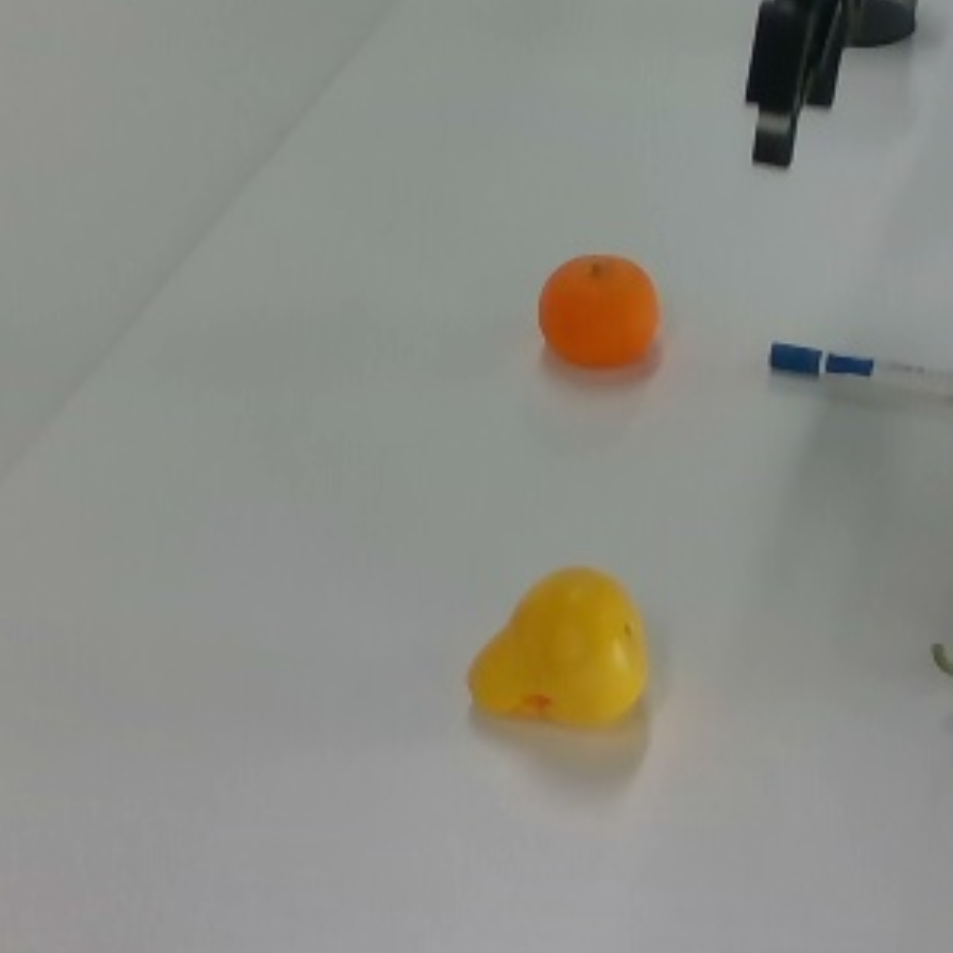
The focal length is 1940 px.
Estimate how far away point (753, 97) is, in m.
1.041
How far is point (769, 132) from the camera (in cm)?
106.8
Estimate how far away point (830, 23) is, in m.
1.054
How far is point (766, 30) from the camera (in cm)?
102.4
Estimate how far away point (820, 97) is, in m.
1.152
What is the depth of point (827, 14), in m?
1.056
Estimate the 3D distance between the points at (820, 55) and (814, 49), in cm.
1.5
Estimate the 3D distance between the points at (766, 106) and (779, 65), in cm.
2.4
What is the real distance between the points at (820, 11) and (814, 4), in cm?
1.1
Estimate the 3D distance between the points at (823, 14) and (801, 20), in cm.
4.7
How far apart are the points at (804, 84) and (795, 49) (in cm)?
3.7
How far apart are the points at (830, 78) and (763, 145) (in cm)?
10.0
